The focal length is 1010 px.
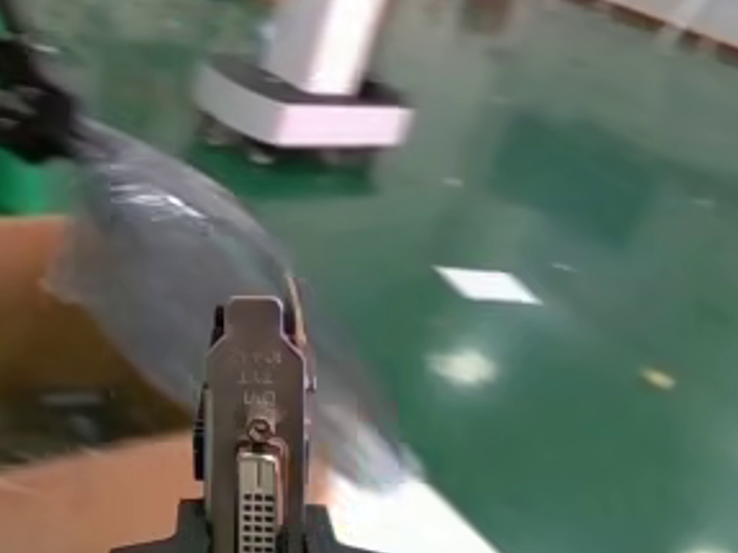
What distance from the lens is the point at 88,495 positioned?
18.56 inches

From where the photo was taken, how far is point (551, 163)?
4361mm

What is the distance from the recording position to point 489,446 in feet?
7.599

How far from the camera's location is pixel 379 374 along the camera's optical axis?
2.440 m

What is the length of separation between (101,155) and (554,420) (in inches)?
87.47

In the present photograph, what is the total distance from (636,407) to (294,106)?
137.5cm

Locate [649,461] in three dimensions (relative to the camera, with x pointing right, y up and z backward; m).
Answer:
(0.617, -0.408, -2.464)

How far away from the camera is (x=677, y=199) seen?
436.4 centimetres

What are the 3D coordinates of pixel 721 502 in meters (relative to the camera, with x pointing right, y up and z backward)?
(0.750, -0.482, -2.408)

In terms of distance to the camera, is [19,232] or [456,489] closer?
[19,232]

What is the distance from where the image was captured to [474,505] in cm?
211.0

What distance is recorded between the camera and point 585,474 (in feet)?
7.659

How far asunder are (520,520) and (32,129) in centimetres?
187.5

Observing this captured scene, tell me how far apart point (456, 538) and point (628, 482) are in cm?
166.6

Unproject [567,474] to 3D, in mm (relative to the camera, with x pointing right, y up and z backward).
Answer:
(411, -415, -2312)

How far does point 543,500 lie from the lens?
86.55 inches

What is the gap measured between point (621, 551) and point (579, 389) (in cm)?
59.6

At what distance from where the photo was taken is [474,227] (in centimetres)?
345.8

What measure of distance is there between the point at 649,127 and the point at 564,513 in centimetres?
350.2
